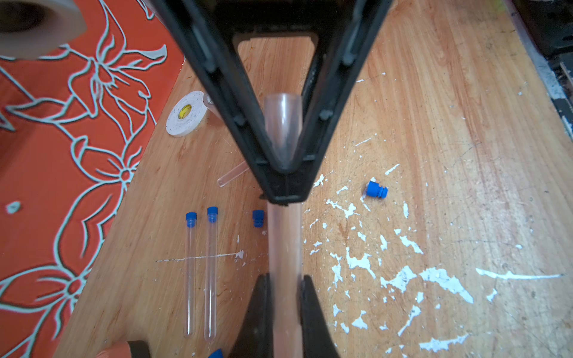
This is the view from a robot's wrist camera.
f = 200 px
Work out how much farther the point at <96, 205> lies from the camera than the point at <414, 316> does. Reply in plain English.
Around 27.1 centimetres deeper.

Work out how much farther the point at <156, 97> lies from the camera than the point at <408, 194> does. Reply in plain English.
Around 36.9 centimetres deeper.

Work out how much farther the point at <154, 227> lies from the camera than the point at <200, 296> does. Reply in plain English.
Around 9.9 centimetres deeper.

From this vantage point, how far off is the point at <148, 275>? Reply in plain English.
Around 33.3 centimetres.

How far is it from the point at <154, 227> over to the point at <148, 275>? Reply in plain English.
About 7.9 centimetres apart.

